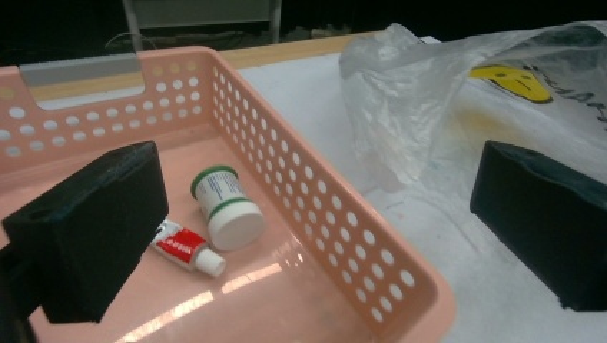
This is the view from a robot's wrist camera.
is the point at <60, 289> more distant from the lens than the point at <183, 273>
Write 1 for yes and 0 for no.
0

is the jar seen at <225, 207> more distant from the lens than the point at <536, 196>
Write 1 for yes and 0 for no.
1

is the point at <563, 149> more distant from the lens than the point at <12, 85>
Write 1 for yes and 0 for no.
1

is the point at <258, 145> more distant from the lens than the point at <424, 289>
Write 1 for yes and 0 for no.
1

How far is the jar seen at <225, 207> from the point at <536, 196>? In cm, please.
18.1 cm

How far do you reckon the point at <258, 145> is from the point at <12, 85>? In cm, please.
18.2 cm

